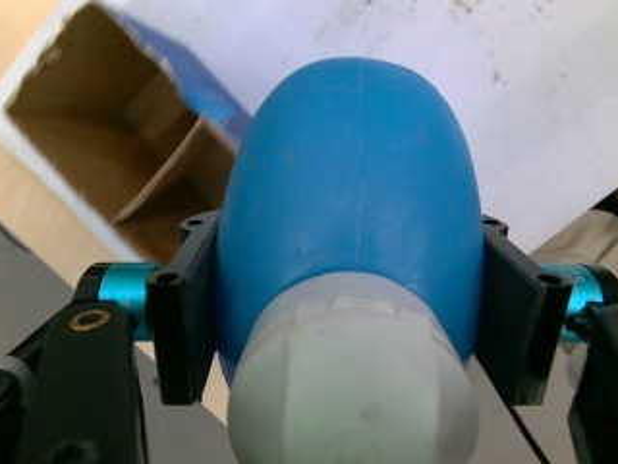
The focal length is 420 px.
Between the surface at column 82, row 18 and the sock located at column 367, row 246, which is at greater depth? This photo doesn't show any sock.
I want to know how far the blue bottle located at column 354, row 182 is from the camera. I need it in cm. Approximately 8.2 centimetres.
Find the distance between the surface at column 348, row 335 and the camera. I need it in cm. Approximately 6.2 centimetres.
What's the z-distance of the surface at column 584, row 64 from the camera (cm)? Approximately 38.5 centimetres.
